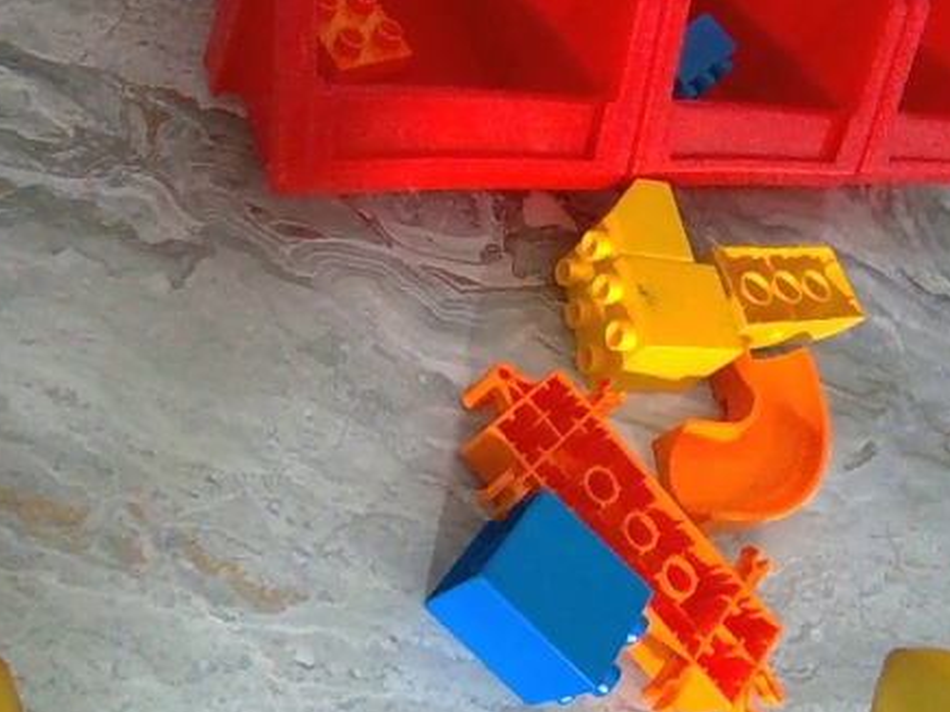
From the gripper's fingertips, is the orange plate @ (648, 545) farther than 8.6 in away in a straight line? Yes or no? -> no
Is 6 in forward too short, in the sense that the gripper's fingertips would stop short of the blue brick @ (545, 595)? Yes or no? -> no
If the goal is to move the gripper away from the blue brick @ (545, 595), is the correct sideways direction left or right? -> left
